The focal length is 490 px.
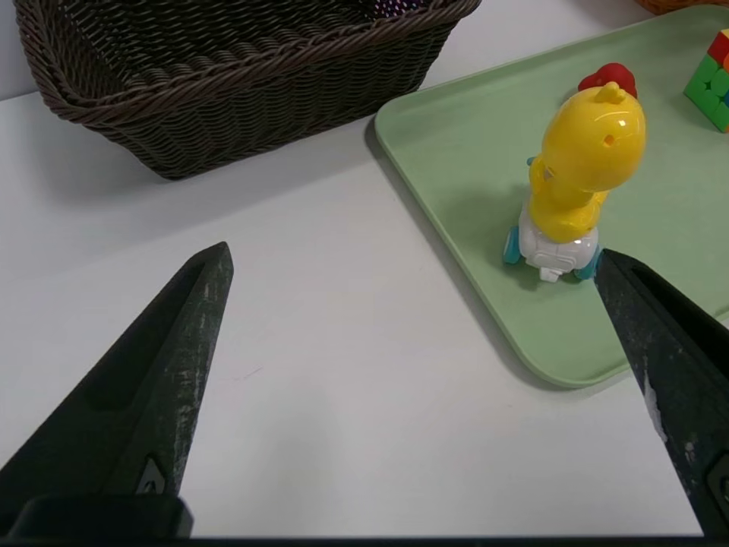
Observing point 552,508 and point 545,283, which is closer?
point 552,508

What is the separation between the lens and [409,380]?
28.8cm

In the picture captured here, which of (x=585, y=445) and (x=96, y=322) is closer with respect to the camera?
(x=585, y=445)

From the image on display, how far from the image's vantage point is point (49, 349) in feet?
1.009

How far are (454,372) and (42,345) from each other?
0.844 ft

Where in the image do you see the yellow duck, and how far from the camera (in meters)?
(583,167), 0.246 meters

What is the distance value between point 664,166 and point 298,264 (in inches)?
11.28

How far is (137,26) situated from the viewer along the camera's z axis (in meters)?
0.411

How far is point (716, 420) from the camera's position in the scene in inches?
3.01

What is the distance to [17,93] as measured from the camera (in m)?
0.439

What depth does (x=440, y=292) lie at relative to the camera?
0.319 m

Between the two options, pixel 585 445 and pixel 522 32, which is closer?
pixel 585 445

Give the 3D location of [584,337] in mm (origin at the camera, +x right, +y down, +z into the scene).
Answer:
(135, 39, 296)

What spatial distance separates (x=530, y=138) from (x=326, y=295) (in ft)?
0.687

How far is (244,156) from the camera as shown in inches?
15.14

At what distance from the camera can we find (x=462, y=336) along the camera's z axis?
301 mm

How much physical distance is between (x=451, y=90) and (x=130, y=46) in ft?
0.907

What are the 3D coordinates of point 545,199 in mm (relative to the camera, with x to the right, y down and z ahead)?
(108, -44, 290)
